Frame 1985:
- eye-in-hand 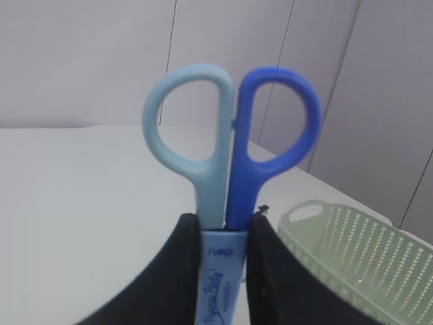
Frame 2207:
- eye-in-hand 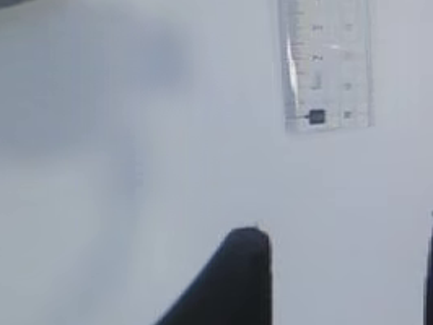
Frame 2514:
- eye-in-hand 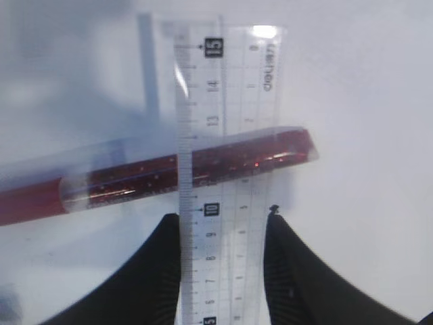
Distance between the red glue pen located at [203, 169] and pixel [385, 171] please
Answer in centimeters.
~8.1cm.
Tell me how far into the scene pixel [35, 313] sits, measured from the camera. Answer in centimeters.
~14.2cm.
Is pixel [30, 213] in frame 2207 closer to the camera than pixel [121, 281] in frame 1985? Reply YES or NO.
YES.
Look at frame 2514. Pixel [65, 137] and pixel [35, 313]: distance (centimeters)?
~7.9cm.
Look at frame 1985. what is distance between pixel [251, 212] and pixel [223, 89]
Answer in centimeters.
~4.3cm.
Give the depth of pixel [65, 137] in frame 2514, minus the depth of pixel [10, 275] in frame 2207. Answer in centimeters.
-14.4cm.
